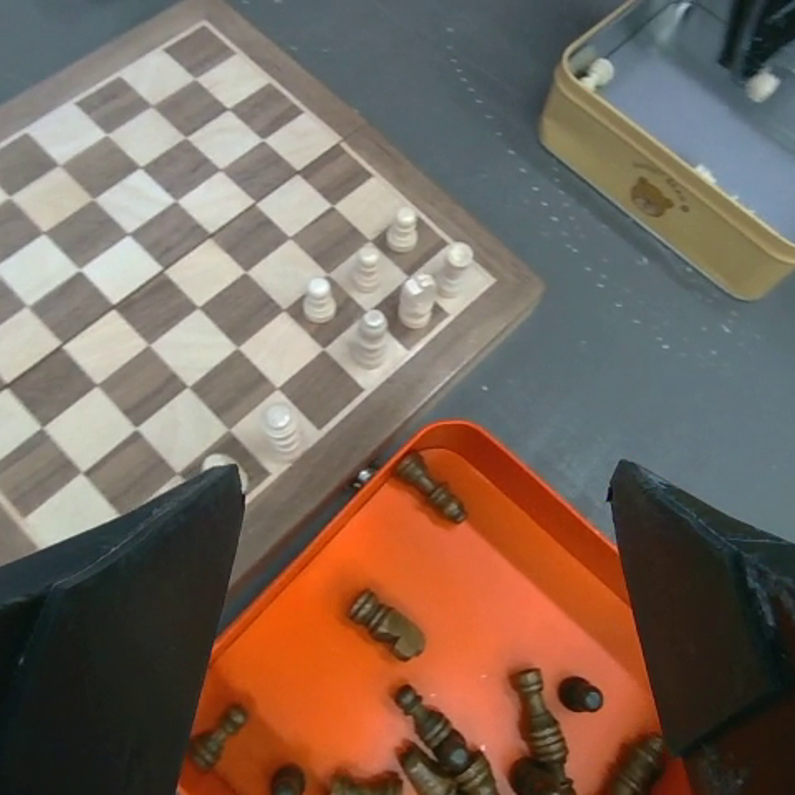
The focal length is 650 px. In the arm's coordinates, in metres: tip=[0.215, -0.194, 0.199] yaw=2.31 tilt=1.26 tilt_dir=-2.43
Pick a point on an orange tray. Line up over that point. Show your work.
Orange tray: pixel (512, 588)
Spot straight below the gripper: (395, 575)
Gap right in the picture ≈ 0.058 m
Gap up in the picture ≈ -0.004 m
Picture right, in the arm's axes = (cos(yaw), sin(yaw)) = (cos(2.31), sin(2.31)) = (-0.674, 0.739)
Picture up, in the arm's axes = (-sin(yaw), cos(yaw)) = (-0.739, -0.674)
Move = gap right × picture right + gap up × picture up = 0.058 × (-0.674, 0.739) + (-0.004) × (-0.739, -0.674) = (-0.036, 0.046) m
Goal = tip + move = (0.215, -0.194) + (-0.036, 0.046) = (0.179, -0.148) m
Distance to move = √((-0.036)² + 0.046²) = 0.058 m
Lined up before the move (within 0.02 m)? 0.058 ≥ 0.02, so no
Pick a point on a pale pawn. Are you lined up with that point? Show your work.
Pale pawn: pixel (401, 239)
Spot straight below the gripper: (395, 575)
Gap right in the picture ≈ -0.001 m
Gap up in the picture ≈ 0.168 m
Picture right, in the arm's axes = (cos(yaw), sin(yaw)) = (cos(2.31), sin(2.31)) = (-0.674, 0.739)
Picture up, in the arm's axes = (-sin(yaw), cos(yaw)) = (-0.739, -0.674)
Move = gap right × picture right + gap up × picture up = -0.001 × (-0.674, 0.739) + 0.168 × (-0.739, -0.674) = (-0.123, -0.114) m
Goal = tip + move = (0.215, -0.194) + (-0.123, -0.114) = (0.092, -0.308) m
Distance to move = √((-0.123)² + (-0.114)²) = 0.168 m
Lined up (within 0.02 m)? 0.168 ≥ 0.02, so no
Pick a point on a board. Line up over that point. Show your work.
Board: pixel (103, 252)
Spot straight below the gripper: (395, 575)
Gap right in the picture ≈ -0.155 m
Gap up in the picture ≈ 0.155 m
Picture right, in the arm's axes = (cos(yaw), sin(yaw)) = (cos(2.31), sin(2.31)) = (-0.674, 0.739)
Picture up, in the arm's axes = (-sin(yaw), cos(yaw)) = (-0.739, -0.674)
Move = gap right × picture right + gap up × picture up = -0.155 × (-0.674, 0.739) + 0.155 × (-0.739, -0.674) = (-0.010, -0.219) m
Goal = tip + move = (0.215, -0.194) + (-0.010, -0.219) = (0.205, -0.413) m
Distance to move = √((-0.010)² + (-0.219)²) = 0.219 m
Lined up before the move (within 0.02 m)? 0.219 ≥ 0.02, so no
